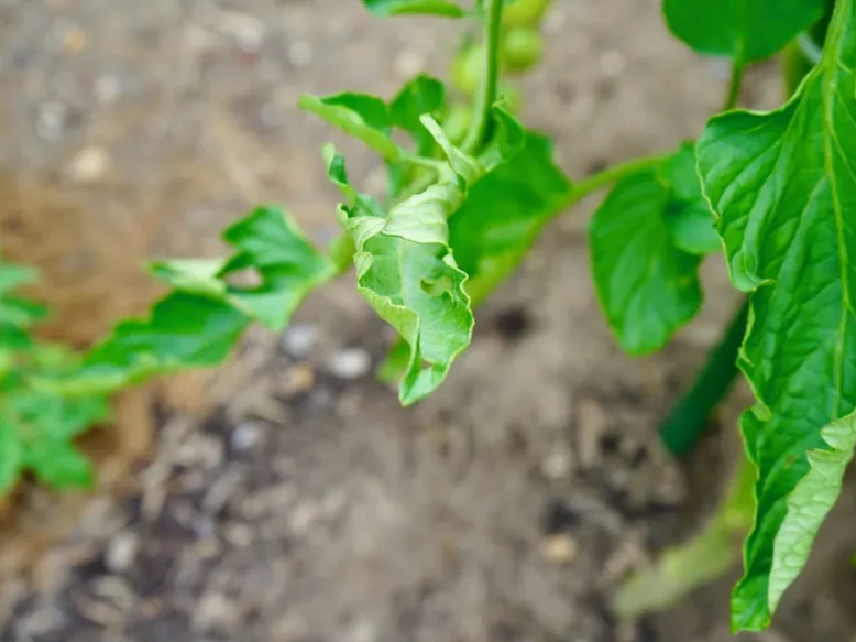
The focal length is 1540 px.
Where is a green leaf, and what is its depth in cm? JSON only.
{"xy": [410, 274], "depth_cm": 41.5}
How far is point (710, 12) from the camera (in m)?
0.521
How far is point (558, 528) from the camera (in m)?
0.814
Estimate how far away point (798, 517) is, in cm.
43.4
